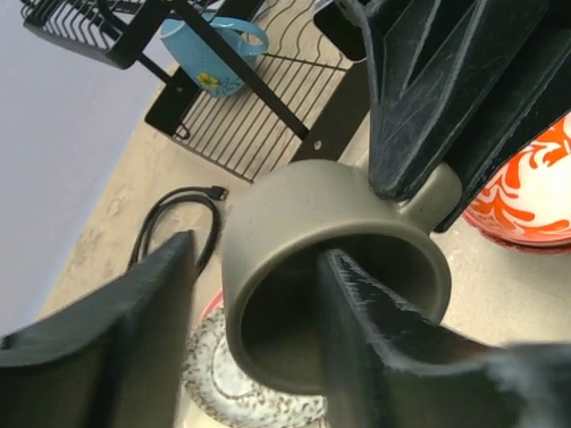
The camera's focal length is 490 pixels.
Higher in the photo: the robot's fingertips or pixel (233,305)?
the robot's fingertips
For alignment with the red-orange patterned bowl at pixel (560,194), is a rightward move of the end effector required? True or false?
true
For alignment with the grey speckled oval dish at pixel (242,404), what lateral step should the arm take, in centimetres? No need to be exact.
2 cm left
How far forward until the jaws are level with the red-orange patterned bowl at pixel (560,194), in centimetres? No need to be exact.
~12 cm
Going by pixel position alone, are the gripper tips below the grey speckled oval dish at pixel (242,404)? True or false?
false
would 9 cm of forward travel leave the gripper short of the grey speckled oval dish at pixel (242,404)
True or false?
false
